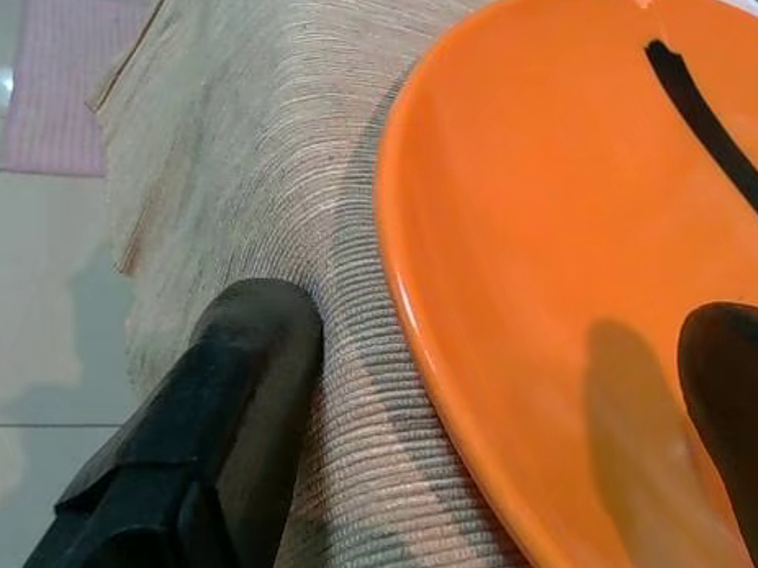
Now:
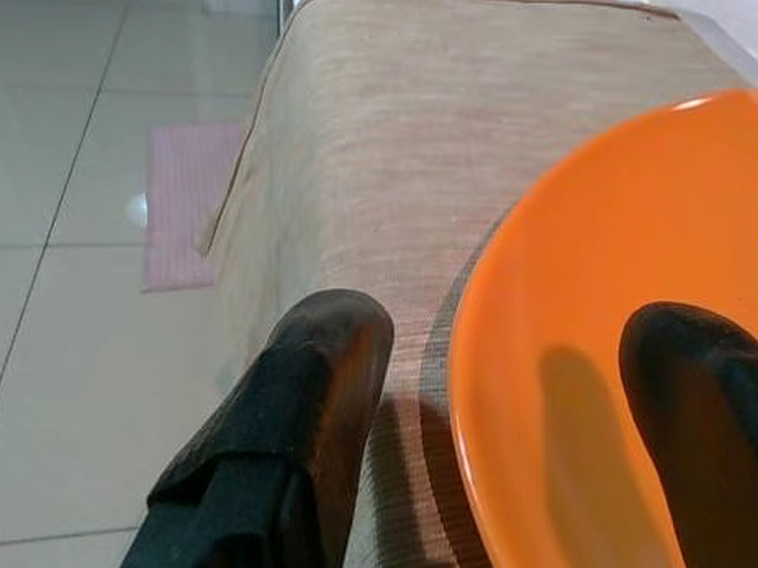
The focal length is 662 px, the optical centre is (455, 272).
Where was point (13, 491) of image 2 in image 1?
out of view
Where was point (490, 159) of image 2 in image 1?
hidden
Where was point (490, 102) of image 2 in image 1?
out of view
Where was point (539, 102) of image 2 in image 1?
hidden
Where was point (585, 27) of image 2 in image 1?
out of view
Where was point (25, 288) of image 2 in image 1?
out of view
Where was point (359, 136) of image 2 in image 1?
out of view
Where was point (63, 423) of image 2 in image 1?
out of view
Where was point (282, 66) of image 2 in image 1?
out of view
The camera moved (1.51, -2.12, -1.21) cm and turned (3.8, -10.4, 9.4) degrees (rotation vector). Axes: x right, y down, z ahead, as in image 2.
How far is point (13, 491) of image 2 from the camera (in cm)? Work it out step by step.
Match in image 1: out of view, so can't triangulate
Estimated depth ≈ 84.0 cm
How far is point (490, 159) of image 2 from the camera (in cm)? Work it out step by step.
Match in image 1: hidden, so can't triangulate
Estimated depth ≈ 19.4 cm
